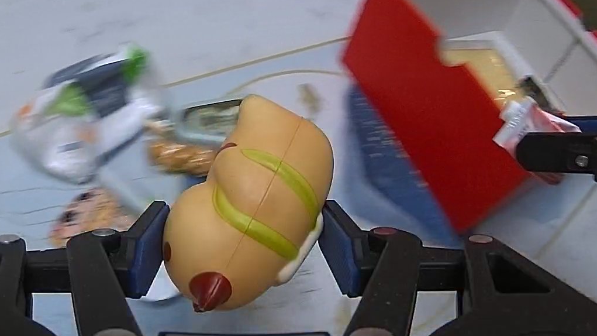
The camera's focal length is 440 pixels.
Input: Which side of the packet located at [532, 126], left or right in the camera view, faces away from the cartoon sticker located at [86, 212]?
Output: right
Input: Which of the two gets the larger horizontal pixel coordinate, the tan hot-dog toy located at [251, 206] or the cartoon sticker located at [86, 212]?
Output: the tan hot-dog toy
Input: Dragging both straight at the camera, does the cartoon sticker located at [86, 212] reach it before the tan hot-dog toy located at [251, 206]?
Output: no
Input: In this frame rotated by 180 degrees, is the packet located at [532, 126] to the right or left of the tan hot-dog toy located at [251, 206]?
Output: left
